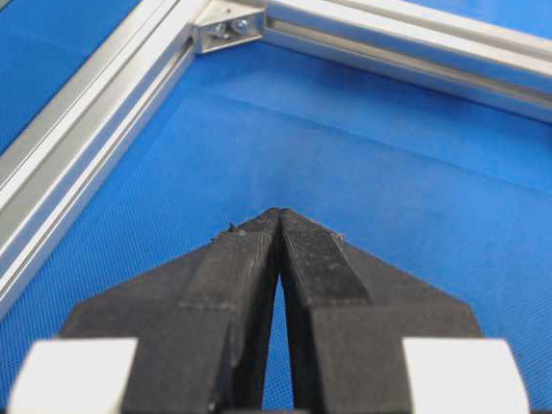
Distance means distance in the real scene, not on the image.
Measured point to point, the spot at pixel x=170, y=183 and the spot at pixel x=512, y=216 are 15.3 cm apart.
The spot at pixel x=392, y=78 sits 32.3 cm from the camera.
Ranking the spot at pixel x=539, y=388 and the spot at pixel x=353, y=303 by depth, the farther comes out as the spot at pixel x=539, y=388.
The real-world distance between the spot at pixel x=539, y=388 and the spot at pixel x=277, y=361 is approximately 9.6 cm.
